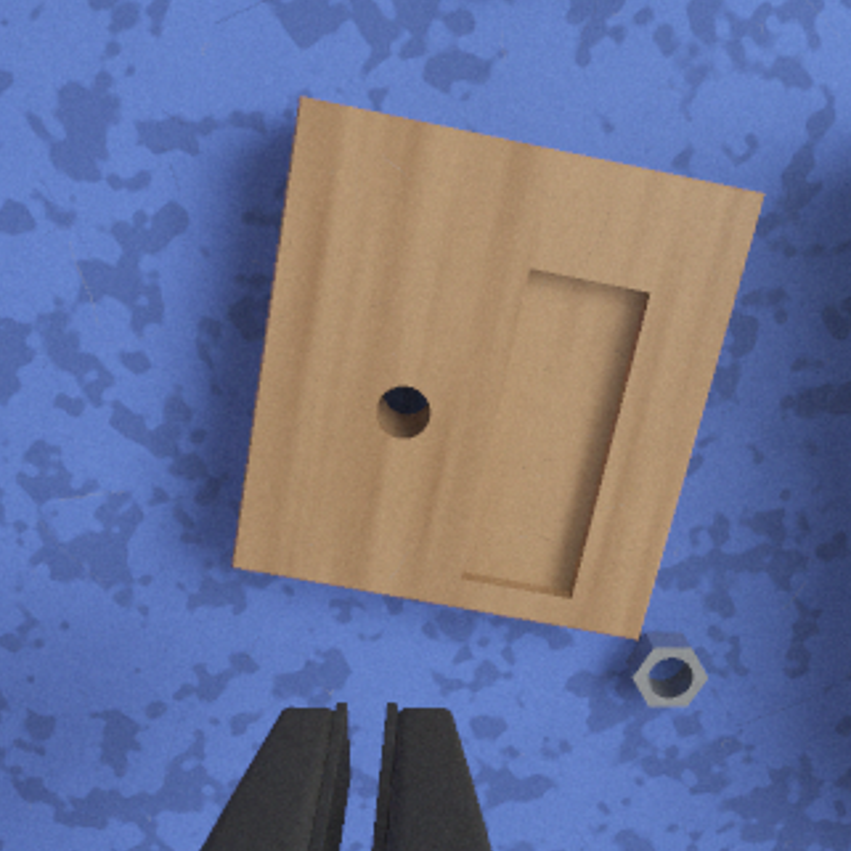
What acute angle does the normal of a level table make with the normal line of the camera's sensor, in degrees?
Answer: 14°
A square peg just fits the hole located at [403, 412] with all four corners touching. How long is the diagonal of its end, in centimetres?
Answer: 0.9 cm
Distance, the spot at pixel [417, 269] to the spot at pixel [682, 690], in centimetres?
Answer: 9.8 cm
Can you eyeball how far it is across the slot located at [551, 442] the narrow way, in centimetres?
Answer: 2.0 cm
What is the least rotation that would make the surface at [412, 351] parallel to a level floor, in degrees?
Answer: 0°
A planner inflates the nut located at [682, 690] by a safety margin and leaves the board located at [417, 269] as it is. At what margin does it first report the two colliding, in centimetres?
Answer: 0.9 cm
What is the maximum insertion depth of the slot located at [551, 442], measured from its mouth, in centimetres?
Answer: 0.3 cm
